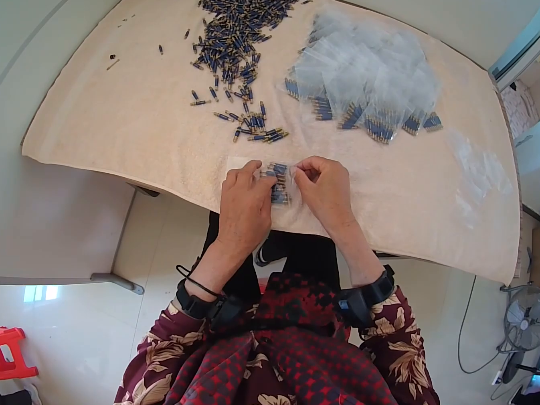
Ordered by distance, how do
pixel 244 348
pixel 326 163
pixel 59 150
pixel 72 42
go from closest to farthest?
pixel 244 348 < pixel 326 163 < pixel 59 150 < pixel 72 42

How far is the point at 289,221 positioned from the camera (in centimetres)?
37.8

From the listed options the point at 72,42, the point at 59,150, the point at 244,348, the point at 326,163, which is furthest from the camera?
the point at 72,42

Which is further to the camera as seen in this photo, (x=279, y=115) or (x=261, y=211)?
(x=279, y=115)

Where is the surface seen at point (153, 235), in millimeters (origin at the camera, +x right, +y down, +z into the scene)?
(-576, 172, 1128)

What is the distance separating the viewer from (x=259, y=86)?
43.4cm

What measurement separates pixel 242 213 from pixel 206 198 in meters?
0.086

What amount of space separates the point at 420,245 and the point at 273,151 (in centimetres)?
31.2

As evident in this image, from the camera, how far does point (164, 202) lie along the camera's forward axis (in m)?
1.171

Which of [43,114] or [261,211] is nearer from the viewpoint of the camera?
[261,211]

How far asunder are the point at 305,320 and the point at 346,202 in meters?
0.259

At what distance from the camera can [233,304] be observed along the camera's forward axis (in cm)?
35.1

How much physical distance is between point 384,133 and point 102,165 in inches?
21.19

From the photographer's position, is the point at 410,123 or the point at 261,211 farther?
the point at 410,123

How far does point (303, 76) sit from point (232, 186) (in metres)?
0.260

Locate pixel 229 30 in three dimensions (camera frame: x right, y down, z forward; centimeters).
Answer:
(-8.5, -38.9, 45.3)

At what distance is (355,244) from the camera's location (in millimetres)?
314

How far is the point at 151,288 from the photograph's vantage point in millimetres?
1051

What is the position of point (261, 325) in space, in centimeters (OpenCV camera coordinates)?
(-1.2, 22.2, 40.5)

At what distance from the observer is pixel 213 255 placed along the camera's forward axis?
336 millimetres

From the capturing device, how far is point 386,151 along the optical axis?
41.5cm

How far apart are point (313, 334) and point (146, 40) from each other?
2.454ft

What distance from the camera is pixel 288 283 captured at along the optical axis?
0.558 metres
